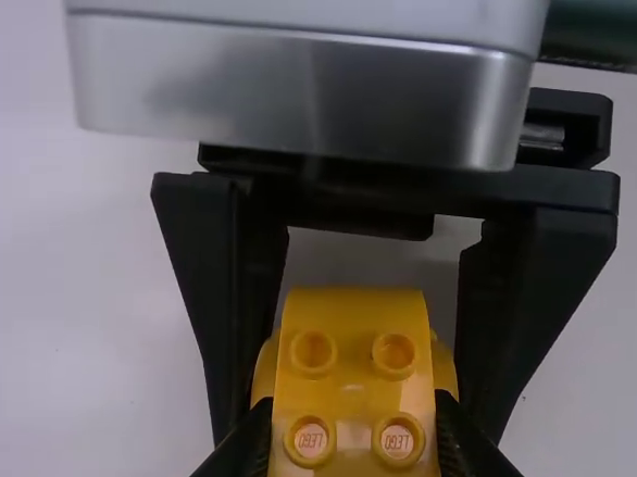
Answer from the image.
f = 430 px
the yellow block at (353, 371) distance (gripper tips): 0.015 m
